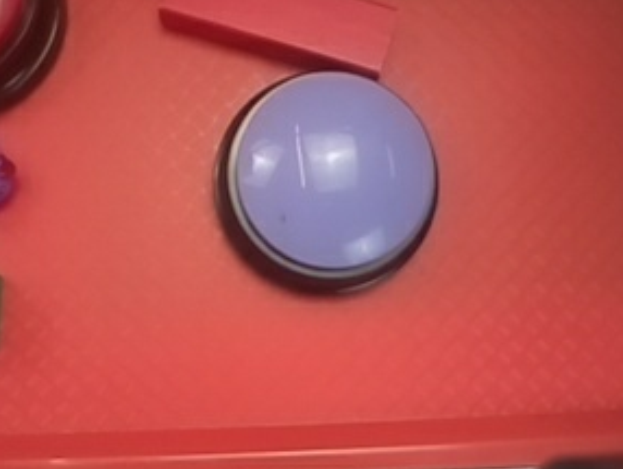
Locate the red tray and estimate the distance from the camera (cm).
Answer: (613, 223), 30.1 centimeters
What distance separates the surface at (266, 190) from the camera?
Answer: 26.5 centimeters
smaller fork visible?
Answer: no
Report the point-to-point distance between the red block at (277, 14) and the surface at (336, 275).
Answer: 10.5 centimeters
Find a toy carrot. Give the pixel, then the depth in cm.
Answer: not in this picture
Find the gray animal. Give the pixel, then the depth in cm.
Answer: gray animal not visible
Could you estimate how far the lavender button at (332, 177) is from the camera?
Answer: 26.7 centimeters
